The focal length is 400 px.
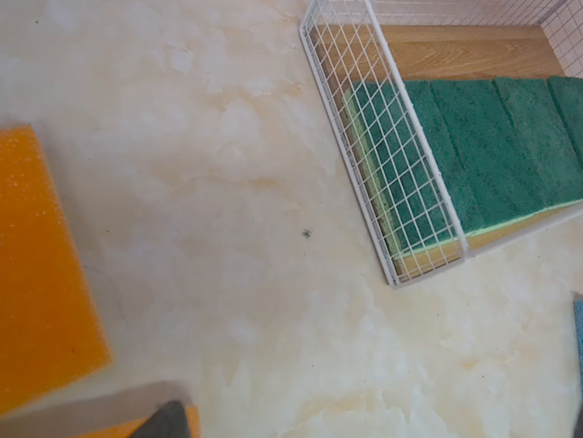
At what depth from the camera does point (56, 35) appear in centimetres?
26.0

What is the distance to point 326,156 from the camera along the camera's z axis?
28.5cm

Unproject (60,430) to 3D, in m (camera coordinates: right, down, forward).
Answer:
(-0.097, 0.086, 0.209)

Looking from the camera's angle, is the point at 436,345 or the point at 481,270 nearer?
the point at 436,345

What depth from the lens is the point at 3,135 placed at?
21.9cm

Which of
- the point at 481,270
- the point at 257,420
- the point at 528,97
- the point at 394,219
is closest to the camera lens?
the point at 257,420

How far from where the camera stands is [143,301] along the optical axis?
232mm

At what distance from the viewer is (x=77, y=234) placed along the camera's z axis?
9.20 inches

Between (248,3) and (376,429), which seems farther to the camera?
(248,3)

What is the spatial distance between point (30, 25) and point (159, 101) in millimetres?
75

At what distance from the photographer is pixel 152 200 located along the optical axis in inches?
9.71

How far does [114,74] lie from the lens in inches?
10.32

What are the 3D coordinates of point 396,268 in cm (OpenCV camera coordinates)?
(7.3, 3.1, 26.7)

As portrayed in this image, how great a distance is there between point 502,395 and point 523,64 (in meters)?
0.296

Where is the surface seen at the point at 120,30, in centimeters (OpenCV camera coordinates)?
(-10.1, -11.0, 27.1)

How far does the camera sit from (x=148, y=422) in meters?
0.096

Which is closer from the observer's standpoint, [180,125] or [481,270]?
[180,125]

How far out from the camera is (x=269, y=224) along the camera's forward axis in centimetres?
26.0

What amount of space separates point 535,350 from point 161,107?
1.016 ft

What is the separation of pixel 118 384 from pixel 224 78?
176 millimetres

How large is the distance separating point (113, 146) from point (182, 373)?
12.2 centimetres

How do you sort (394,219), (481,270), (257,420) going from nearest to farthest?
1. (257,420)
2. (394,219)
3. (481,270)

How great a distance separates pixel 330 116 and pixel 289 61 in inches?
1.93
